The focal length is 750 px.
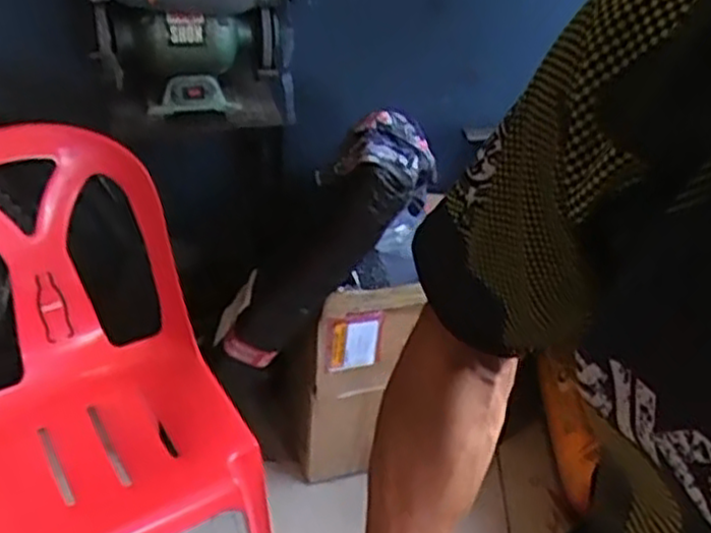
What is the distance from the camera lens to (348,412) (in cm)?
144.2

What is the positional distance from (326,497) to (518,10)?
1.018 metres

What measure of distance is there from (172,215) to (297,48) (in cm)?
39.3

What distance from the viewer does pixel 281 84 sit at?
136.1 cm

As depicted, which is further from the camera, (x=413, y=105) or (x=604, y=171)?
(x=413, y=105)

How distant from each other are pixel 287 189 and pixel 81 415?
0.522m

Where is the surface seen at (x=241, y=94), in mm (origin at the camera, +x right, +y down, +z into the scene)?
(-205, -310, 1356)

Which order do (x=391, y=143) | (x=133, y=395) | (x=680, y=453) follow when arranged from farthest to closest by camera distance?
(x=133, y=395), (x=391, y=143), (x=680, y=453)

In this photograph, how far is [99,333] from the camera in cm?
126.0

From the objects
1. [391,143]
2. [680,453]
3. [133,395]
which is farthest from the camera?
[133,395]

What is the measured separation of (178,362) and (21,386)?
0.250 meters

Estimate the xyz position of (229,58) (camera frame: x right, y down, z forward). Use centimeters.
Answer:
(-22.1, -36.5, 132.4)

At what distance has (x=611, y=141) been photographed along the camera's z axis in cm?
29.4

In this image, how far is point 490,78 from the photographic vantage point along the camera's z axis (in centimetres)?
139.3

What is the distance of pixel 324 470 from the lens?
1527 mm

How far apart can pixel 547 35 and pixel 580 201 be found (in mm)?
1165

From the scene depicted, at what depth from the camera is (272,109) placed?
1.379 meters

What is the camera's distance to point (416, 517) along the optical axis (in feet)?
1.572

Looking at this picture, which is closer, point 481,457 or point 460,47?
point 481,457

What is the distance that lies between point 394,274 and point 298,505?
0.510 metres

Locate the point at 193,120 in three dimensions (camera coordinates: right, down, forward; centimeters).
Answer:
(-29.0, -26.2, 135.4)

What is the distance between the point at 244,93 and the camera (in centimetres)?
135.4

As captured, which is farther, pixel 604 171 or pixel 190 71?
pixel 190 71
